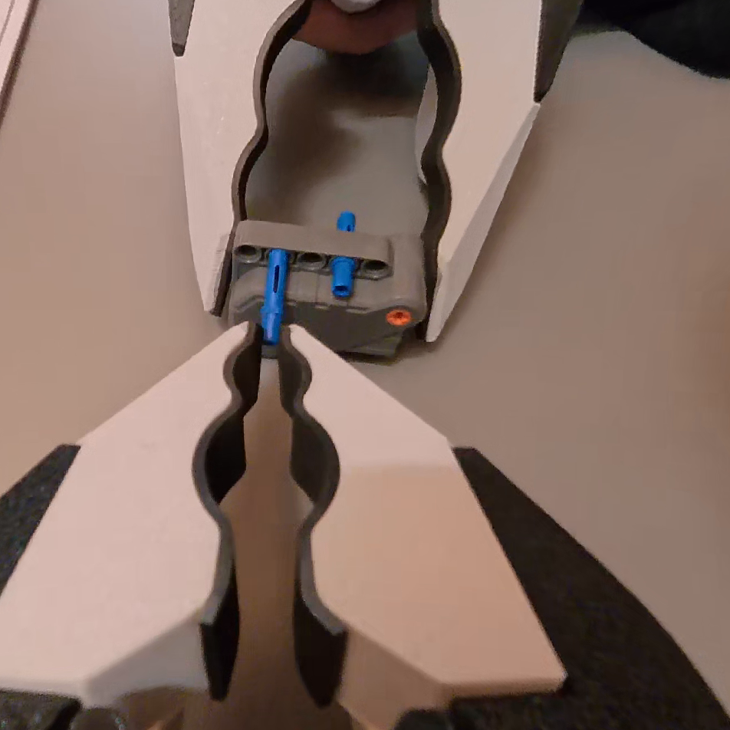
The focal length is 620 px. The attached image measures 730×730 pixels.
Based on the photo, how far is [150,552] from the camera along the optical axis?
0.242 feet

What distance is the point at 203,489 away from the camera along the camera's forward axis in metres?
0.085

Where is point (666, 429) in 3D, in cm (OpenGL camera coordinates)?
(8.4, -2.0, -19.5)

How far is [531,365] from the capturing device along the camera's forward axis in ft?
0.645

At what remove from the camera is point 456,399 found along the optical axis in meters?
0.186

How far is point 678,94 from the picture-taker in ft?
0.875

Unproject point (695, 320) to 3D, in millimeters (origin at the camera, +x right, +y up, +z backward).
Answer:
(101, 13, -216)

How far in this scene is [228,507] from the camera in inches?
6.22

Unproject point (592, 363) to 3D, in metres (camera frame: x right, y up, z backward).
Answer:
(0.066, -0.001, -0.201)

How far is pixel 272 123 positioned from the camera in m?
0.225

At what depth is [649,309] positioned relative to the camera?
0.215 m

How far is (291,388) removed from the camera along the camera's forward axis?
119mm
